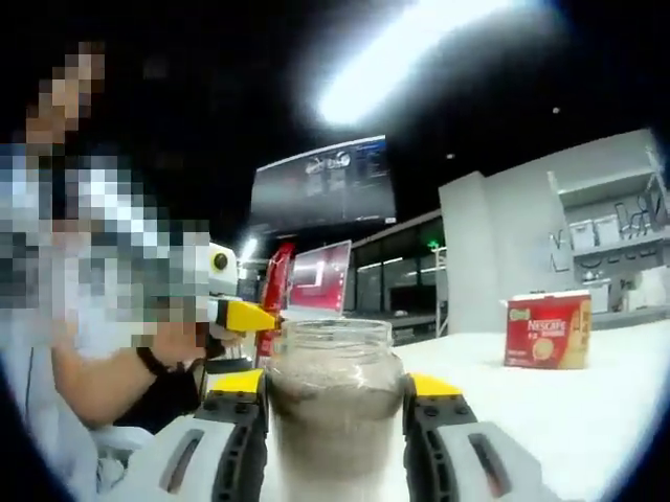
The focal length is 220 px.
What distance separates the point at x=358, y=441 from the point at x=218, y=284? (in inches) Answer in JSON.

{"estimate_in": 9.8}

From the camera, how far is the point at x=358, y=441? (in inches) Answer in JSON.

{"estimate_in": 3.0}

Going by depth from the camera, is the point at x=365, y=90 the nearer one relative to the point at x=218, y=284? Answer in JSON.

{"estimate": false}

